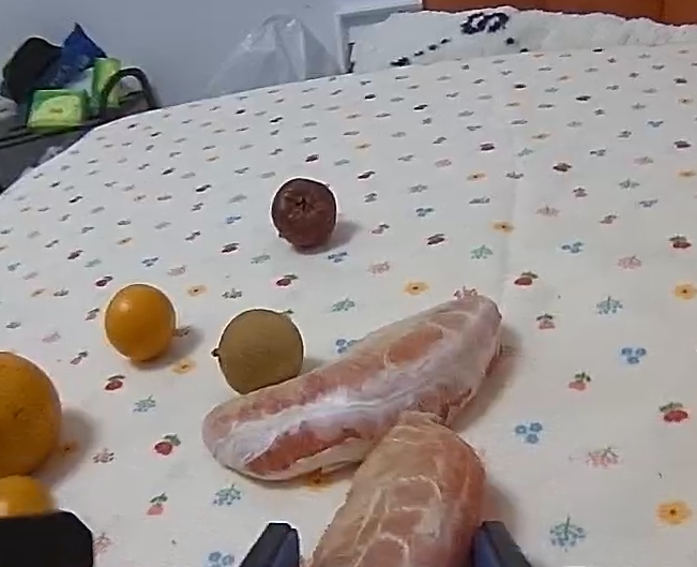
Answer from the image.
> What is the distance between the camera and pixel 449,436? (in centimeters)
16.7 centimetres
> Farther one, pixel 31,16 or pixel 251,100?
pixel 31,16
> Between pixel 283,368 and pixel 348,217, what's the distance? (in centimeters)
11.6 centimetres
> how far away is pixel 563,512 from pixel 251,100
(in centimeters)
39.6 centimetres
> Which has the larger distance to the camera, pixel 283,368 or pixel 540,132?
pixel 540,132
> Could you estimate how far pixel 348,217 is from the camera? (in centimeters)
32.3 centimetres
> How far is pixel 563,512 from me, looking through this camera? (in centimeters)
16.8 centimetres
